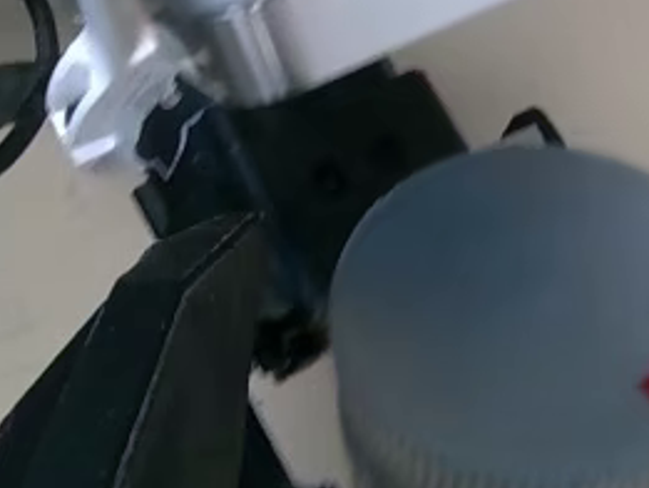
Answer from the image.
Query: Depth to the spot at 215,327, please.
Result: Approx. 10.9 centimetres.
Query: Which lies at a shorter distance from the camera: the spot at 190,471 or the spot at 615,133?
Result: The spot at 190,471.
Query: How far does the camera sit from the spot at 75,402?
Result: Approx. 9.0 centimetres.
Query: From this vantage point, how far off is the spot at 272,8?
Result: Approx. 11.5 centimetres.
Query: closer to camera: the spot at 607,70 or the spot at 615,486?
Result: The spot at 615,486.
